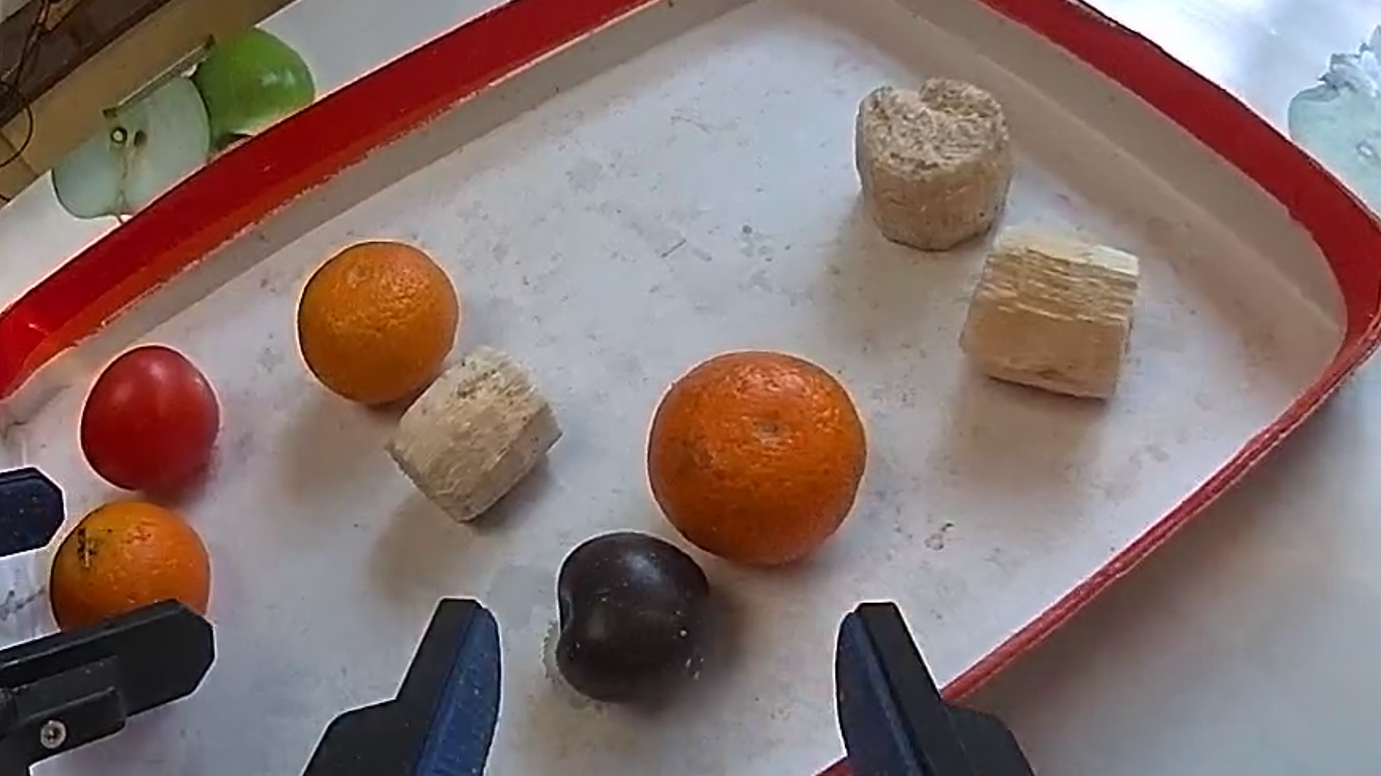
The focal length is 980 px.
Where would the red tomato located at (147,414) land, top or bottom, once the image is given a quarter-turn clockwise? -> top
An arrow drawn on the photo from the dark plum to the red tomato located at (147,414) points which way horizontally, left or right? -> left
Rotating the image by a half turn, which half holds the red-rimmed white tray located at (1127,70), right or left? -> left
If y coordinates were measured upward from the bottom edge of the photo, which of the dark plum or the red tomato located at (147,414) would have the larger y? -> the red tomato
